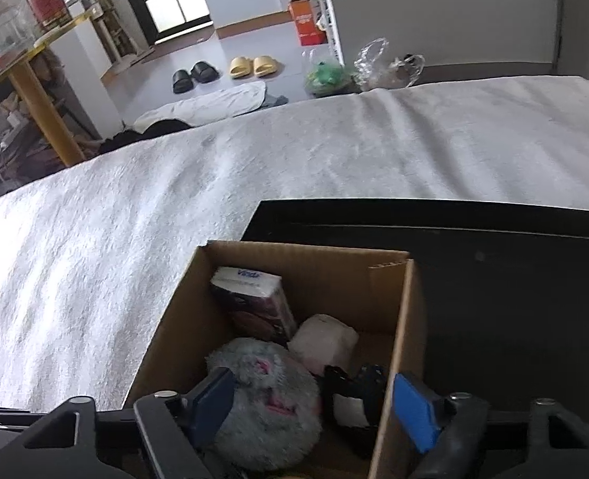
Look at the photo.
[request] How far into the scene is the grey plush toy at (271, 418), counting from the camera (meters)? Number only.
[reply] 0.203
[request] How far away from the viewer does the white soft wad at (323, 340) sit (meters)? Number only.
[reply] 0.255
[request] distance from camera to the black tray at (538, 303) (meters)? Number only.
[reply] 0.265
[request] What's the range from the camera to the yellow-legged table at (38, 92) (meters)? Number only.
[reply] 0.902
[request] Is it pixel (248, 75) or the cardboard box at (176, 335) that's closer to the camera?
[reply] cardboard box at (176, 335)
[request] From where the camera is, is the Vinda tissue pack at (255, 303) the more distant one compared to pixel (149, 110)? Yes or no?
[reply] No.
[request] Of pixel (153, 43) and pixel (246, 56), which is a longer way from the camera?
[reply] pixel (153, 43)
